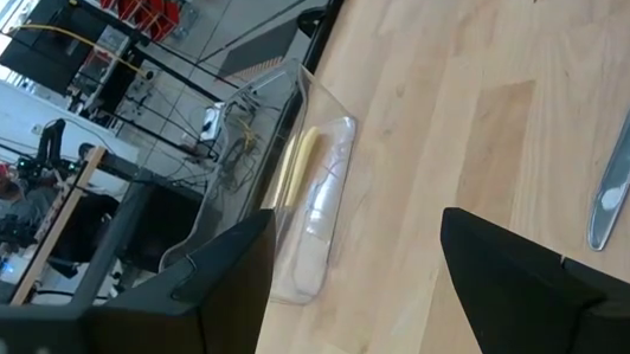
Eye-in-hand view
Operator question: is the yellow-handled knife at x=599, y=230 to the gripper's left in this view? No
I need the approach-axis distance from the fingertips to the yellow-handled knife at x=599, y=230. 10.6 centimetres or so.
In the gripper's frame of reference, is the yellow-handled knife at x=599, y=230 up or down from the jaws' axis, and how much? Go 6.1 centimetres down.
